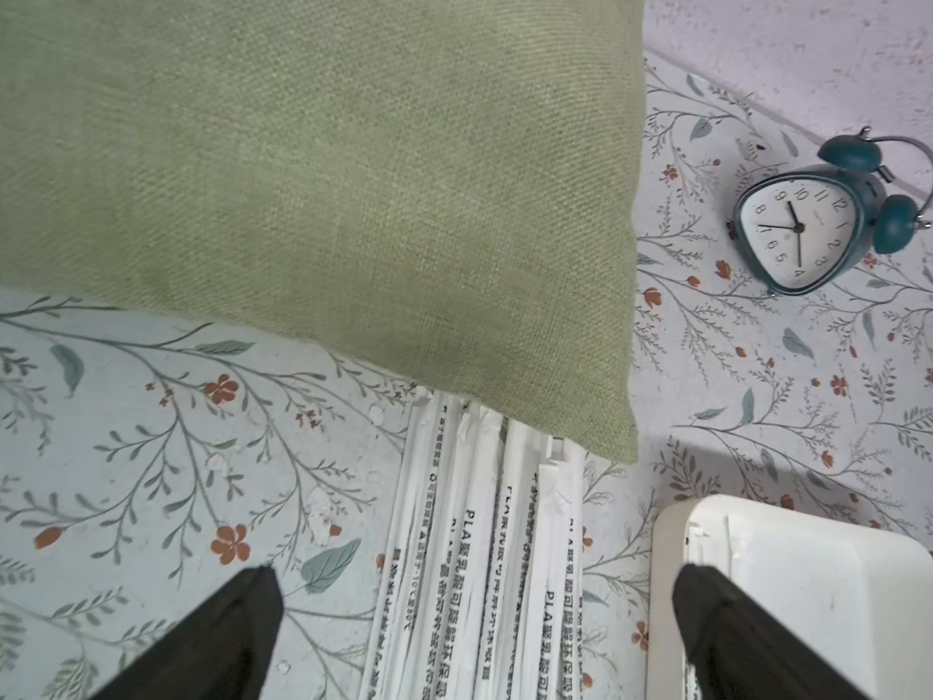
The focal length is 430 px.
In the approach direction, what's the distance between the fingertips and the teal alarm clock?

Around 25.1 centimeters

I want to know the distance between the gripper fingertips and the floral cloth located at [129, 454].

Around 21.7 centimeters

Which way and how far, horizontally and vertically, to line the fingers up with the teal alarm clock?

Right: 23.1 centimeters, up: 2.2 centimeters

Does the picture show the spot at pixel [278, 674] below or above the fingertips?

Below

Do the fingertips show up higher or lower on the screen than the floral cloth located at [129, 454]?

Lower

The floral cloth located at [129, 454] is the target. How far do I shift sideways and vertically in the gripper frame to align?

Left: 17.9 centimeters, down: 5.6 centimeters

